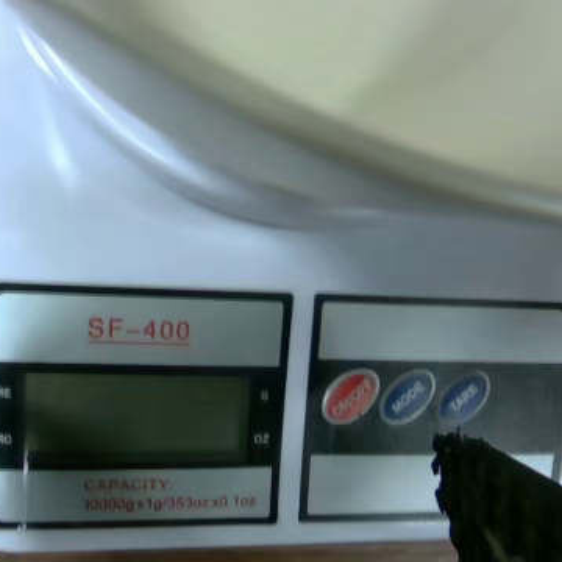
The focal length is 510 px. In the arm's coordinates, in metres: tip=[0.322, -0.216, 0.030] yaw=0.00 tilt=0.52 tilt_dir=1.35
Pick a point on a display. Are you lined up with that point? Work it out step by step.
Display: at (135, 414)
Going straight down, the gripper lands at: (199, 435)
Gap right in the picture ≈ -0.015 m
Gap up in the picture ≈ 0.005 m
Picture right, in the arm's axes = (cos(yaw), sin(yaw)) = (cos(0.00), sin(0.00)) = (1.000, 0.000)
Picture up, in the arm's axes = (-sin(yaw), cos(yaw)) = (0.000, 1.000)
Move = gap right × picture right + gap up × picture up = -0.015 × (1.000, 0.000) + 0.005 × (0.000, 1.000) = (-0.015, 0.005) m
New position = tip + move = (0.322, -0.216) + (-0.015, 0.005) = (0.307, -0.211) m
Distance to move = √((-0.015)² + 0.005²) = 0.016 m
Lined up (within 0.02 m)? 0.016 < 0.02, so yes
